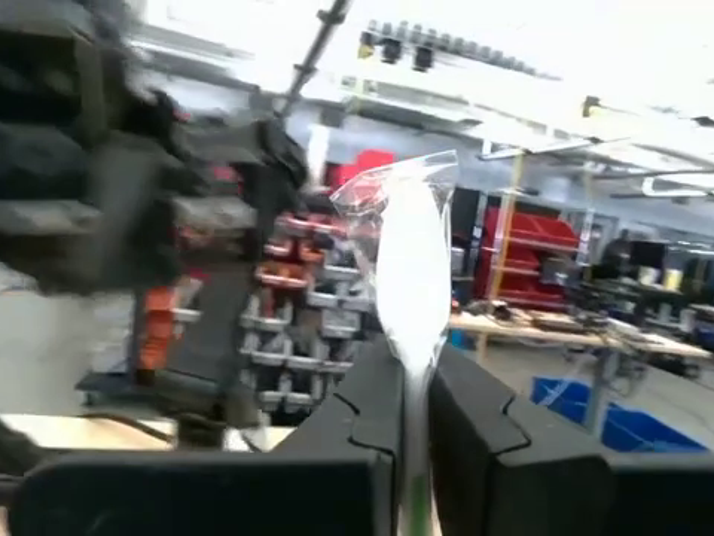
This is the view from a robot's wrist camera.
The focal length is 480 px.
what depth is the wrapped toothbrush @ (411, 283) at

9.4cm

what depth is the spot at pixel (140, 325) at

256.4cm

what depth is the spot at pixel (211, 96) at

444.4cm

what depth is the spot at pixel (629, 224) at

506.2cm

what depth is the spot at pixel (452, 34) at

383.6cm

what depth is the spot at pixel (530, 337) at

221.3cm

